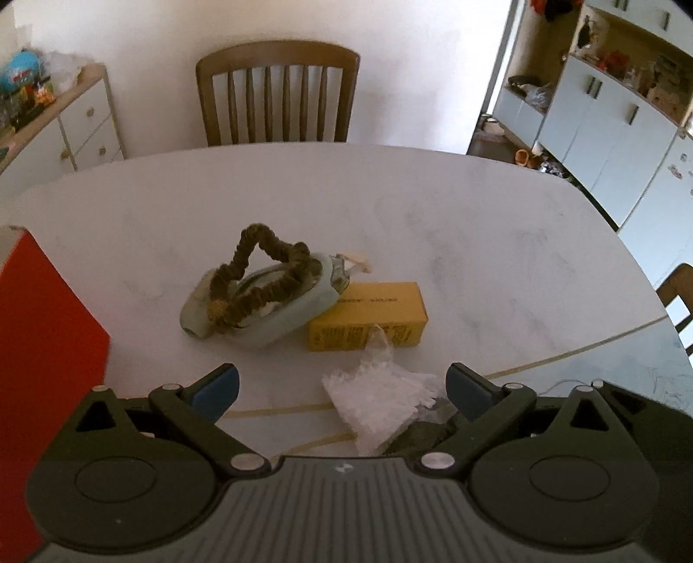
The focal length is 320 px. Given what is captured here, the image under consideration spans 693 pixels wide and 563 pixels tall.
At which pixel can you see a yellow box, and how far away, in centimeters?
(368, 321), 18.2 centimeters

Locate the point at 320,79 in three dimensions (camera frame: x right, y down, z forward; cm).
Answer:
(-6.4, -60.0, 79.4)

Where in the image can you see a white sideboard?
[82,121]

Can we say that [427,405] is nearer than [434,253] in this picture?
Yes

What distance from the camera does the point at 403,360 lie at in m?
0.203

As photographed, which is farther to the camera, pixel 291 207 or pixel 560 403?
pixel 291 207

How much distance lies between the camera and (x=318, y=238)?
0.860ft

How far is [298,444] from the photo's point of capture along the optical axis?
16.5 centimetres

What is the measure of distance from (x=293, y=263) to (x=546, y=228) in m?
0.301

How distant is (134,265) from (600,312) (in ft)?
1.413

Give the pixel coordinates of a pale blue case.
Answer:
(299, 308)

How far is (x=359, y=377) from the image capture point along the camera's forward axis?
6.57 inches

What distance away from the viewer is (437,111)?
1.003m

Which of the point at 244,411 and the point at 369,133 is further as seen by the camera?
the point at 369,133

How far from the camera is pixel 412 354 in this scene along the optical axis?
20.6cm

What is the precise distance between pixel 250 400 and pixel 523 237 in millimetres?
293

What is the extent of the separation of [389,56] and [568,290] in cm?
91.9

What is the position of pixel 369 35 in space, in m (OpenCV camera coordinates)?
(0.080, -0.757, 0.752)

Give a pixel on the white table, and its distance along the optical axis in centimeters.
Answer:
[477,243], 28.1 centimeters

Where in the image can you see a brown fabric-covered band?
[260,277]

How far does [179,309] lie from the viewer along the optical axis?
0.208 m

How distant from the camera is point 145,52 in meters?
0.623

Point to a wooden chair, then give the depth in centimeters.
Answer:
(286, 96), 82.1 centimeters
